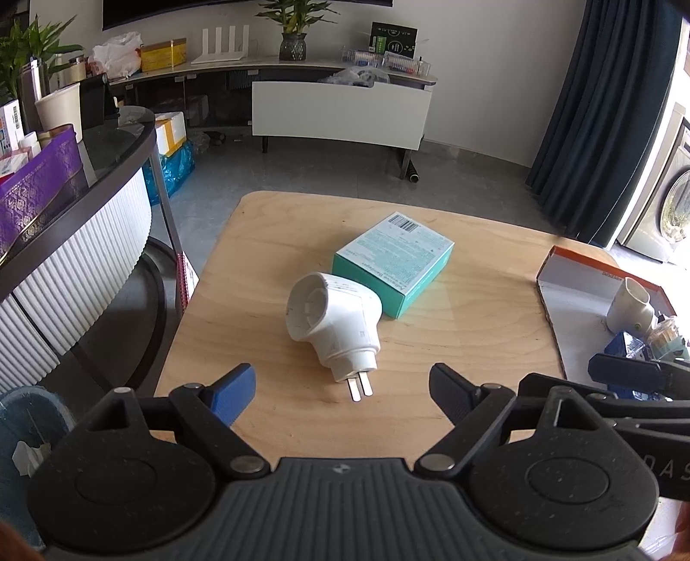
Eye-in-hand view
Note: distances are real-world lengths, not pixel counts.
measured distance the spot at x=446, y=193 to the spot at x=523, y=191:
535 mm
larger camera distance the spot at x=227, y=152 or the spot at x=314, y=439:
the spot at x=227, y=152
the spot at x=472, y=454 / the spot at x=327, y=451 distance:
140 mm
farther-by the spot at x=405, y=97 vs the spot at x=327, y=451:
716 mm
